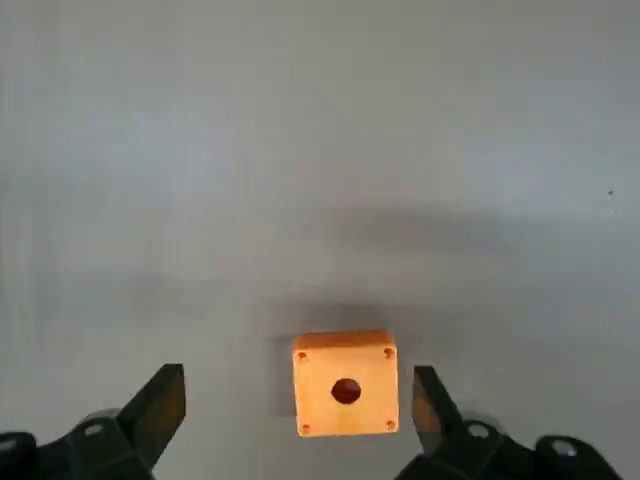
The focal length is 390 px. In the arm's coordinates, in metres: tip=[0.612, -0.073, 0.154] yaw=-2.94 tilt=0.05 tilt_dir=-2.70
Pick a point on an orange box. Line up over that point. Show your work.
Orange box: pixel (345, 370)
Where the gripper would land: (305, 286)
Gap right in the picture ≈ 0.028 m
Gap up in the picture ≈ -0.056 m
Picture right, in the arm's axes = (cos(yaw), sin(yaw)) = (cos(-2.94), sin(-2.94)) = (-0.980, -0.200)
Picture up, in the arm's axes = (-sin(yaw), cos(yaw)) = (0.200, -0.980)
Move = gap right · picture right + gap up · picture up = 0.028 · (-0.980, -0.200) + (-0.056) · (0.200, -0.980) = (-0.039, 0.049) m
Goal = tip + move = (0.612, -0.073) + (-0.039, 0.049) = (0.573, -0.024) m
Length of the move = √((-0.039)² + 0.049²) = 0.063 m
Lined up before moving (within 0.02 m)? 0.063 ≥ 0.02, so no
